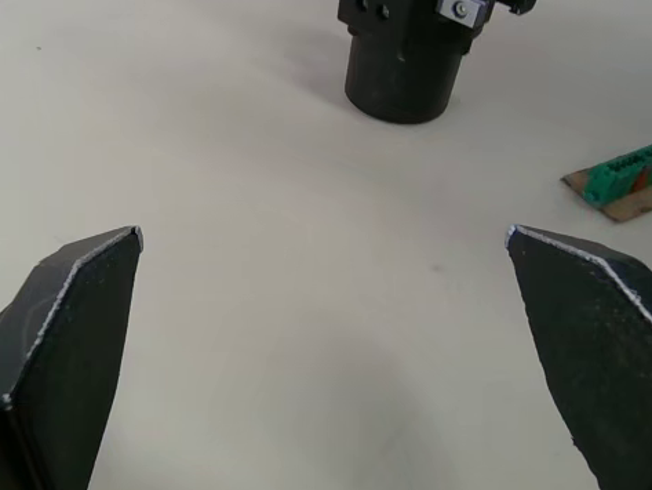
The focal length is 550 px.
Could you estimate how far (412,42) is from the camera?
20.3 cm

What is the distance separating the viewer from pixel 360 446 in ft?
0.442

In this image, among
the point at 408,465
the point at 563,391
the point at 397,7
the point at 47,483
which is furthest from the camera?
the point at 397,7

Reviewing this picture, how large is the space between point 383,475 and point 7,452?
0.303 ft

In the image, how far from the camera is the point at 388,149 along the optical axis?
0.223 m

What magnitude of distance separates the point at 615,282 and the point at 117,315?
0.240ft

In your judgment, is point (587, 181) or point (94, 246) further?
point (587, 181)

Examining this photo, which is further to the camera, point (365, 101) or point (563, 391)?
point (365, 101)

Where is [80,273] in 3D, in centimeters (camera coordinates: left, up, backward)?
(3.4, -0.4, -7.2)

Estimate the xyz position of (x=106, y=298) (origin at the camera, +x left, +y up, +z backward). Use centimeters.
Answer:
(3.3, -0.8, -8.1)

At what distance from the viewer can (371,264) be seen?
176mm

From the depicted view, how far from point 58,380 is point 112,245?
2.5 cm

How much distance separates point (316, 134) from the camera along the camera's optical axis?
22.4 centimetres

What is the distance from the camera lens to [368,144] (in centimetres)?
22.4

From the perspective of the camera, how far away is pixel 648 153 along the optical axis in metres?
0.215

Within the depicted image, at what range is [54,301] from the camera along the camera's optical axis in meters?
0.066

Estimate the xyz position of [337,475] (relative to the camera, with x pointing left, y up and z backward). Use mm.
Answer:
(-2, -53, -130)

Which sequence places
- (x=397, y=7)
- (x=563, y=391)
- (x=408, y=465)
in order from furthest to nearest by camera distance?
(x=397, y=7), (x=408, y=465), (x=563, y=391)

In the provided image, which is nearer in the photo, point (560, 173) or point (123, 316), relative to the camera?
point (123, 316)

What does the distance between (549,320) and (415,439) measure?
0.197 feet

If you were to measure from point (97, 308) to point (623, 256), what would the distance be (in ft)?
0.248

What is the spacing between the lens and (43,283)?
0.227 ft

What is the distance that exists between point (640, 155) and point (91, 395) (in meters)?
0.213
